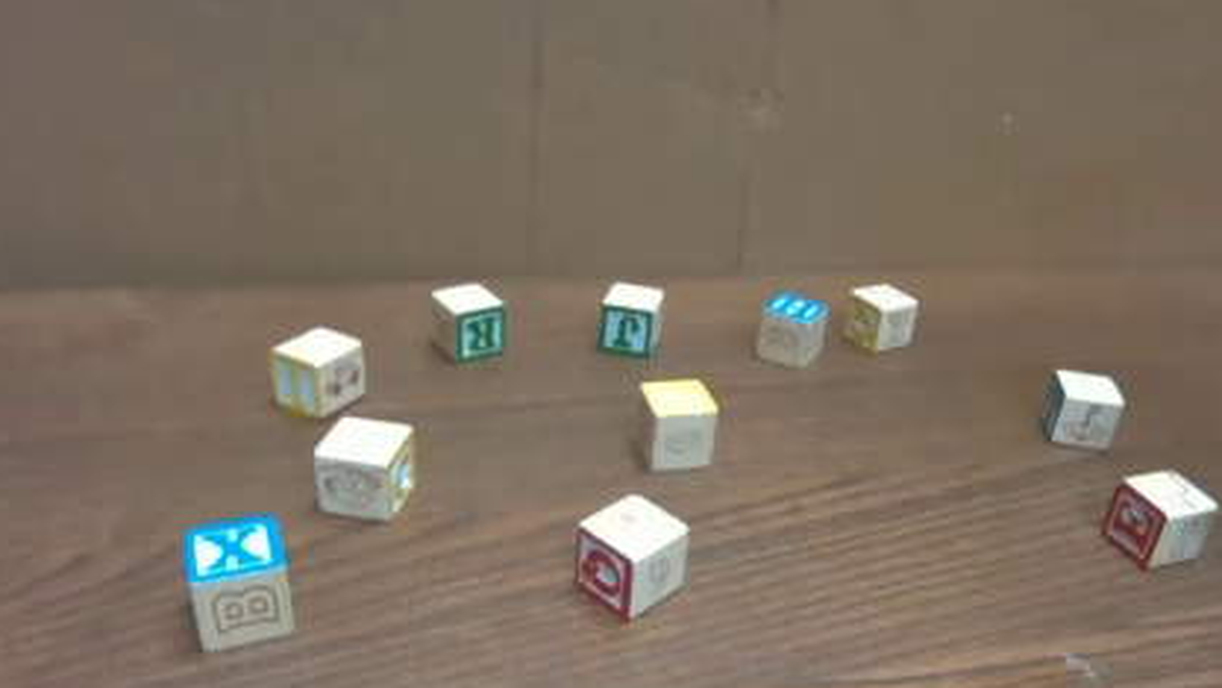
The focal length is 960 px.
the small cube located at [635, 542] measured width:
4.4 centimeters
